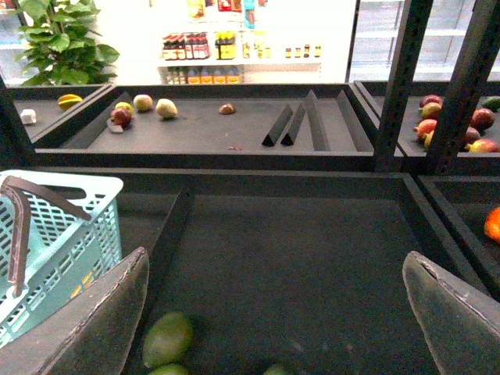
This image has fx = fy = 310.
what sideways move puts the gripper in line with the handle @ x=12, y=187? Give it in cm. A rough figure will do.
Answer:
Left: 27 cm.
